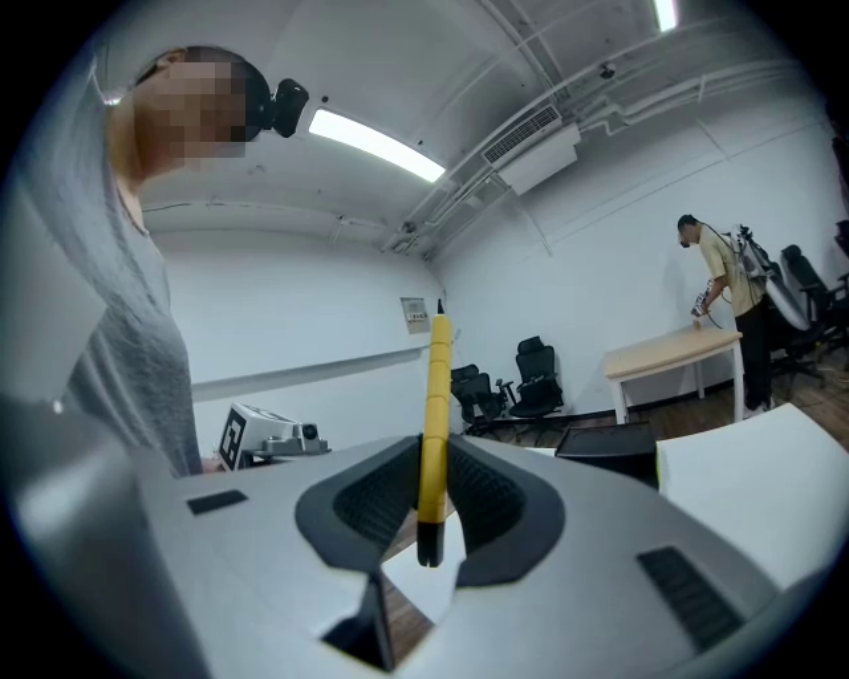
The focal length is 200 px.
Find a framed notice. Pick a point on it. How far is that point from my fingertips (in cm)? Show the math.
Where the fingertips would meet: at (417, 428), depth ≈ 10.7 cm
Framed notice: at (417, 318), depth ≈ 281.0 cm
Forward = object depth − fingertip depth = 281.0 − 10.7 = 270.3 cm
Right of the fingertips ≈ -16.8 cm
Down from the fingertips ≈ -27.3 cm
Straight-line distance = √(forward² + right² + down²) = √(270.3² + (-16.8)² + (-27.3)²) = 272.2 cm
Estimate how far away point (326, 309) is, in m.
2.01
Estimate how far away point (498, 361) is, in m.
2.68
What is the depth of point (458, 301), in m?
3.10
